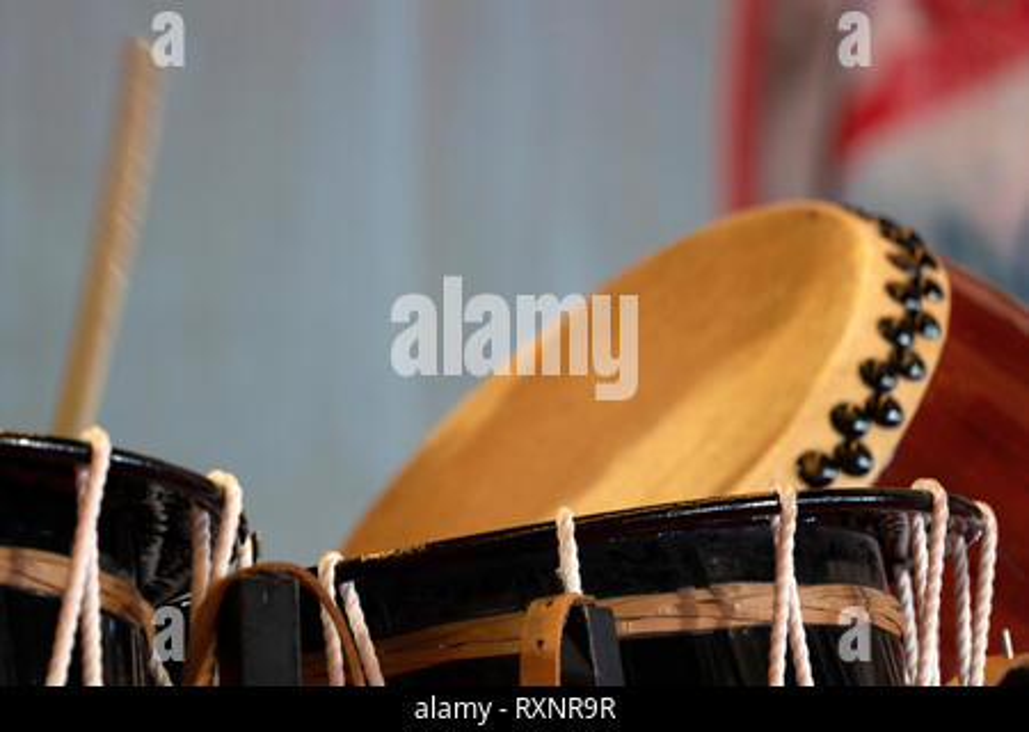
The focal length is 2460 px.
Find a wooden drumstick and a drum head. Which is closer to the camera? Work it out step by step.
Wooden drumstick: pixel (113, 236), depth ≈ 177.5 cm
Drum head: pixel (694, 392), depth ≈ 155.4 cm
Comparison: 155.4 < 177.5
Closer: drum head
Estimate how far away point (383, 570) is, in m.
1.10
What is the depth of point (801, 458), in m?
1.31
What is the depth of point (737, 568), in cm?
108.7
